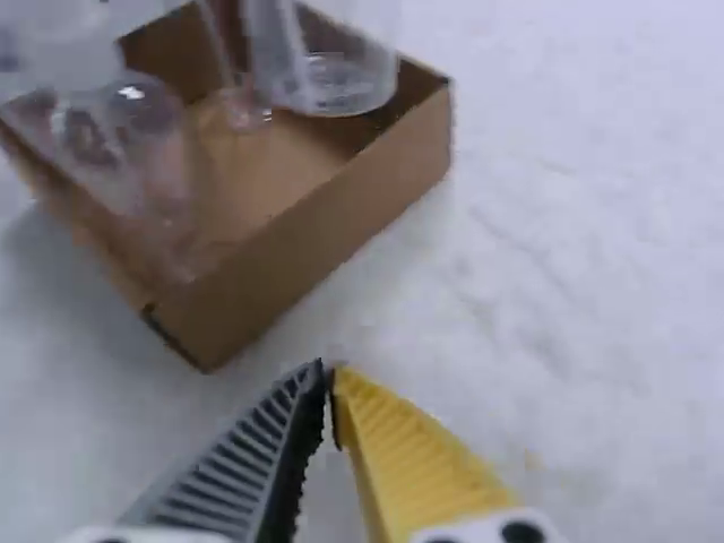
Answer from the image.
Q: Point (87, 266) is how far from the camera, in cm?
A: 27 centimeters.
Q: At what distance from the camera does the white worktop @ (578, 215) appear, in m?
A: 0.24 meters.
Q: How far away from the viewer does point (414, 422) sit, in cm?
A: 11 centimeters.
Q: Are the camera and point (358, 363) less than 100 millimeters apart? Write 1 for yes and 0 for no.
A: 0
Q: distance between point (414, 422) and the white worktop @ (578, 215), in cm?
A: 17 centimeters.
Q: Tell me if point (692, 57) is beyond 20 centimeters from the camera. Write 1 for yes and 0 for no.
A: 1
